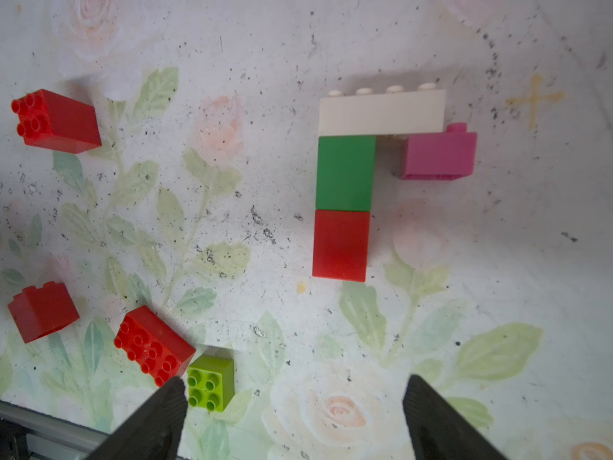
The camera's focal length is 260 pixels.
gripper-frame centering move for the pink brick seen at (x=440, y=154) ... Right 0.073 metres / up 0.066 metres
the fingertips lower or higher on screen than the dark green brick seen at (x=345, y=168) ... Lower
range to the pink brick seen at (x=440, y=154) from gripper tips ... 0.123 metres
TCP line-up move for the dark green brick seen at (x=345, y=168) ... Right 0.028 metres / up 0.057 metres
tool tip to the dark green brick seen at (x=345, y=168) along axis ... 0.084 metres
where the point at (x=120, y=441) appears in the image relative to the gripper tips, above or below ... Below
